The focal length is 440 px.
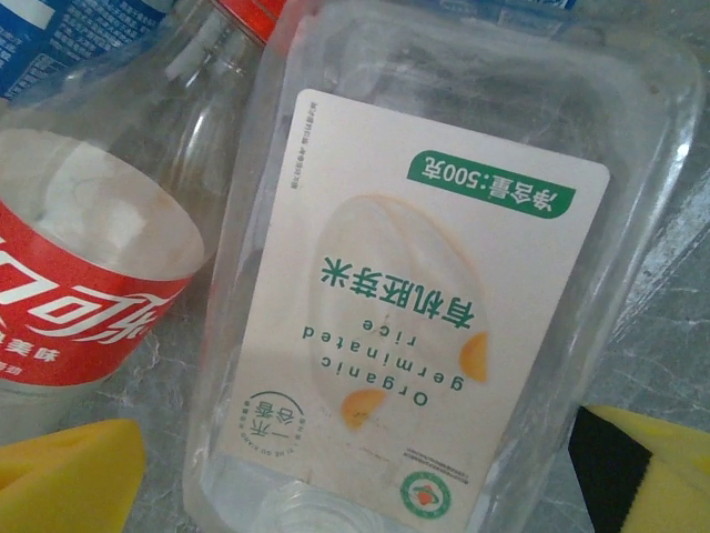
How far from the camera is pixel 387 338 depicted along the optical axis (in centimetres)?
9.2

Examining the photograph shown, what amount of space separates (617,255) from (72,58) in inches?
6.32

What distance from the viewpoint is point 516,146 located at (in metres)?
0.079

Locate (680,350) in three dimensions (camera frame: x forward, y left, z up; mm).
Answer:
(125, -96, -24)

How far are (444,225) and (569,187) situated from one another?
23 mm

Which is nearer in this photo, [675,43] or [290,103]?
[290,103]

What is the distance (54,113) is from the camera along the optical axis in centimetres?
11.3

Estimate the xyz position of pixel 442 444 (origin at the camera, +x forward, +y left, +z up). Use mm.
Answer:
(93, -20, -38)

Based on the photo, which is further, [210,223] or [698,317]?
[210,223]

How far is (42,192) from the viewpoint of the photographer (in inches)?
3.99

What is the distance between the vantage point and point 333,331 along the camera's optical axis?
0.094 m

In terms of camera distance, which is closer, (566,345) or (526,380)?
(526,380)

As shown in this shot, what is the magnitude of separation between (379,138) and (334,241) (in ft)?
0.073

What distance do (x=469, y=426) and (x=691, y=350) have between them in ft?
0.266

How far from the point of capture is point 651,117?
0.384ft

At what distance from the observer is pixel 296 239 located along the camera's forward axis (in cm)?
9.1

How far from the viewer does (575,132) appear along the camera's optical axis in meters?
0.122

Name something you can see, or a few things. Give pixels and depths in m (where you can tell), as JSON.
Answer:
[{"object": "clear flat-sided rice bottle", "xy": [433, 300]}, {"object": "Coke bottle", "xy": [89, 289], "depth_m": 0.105}]
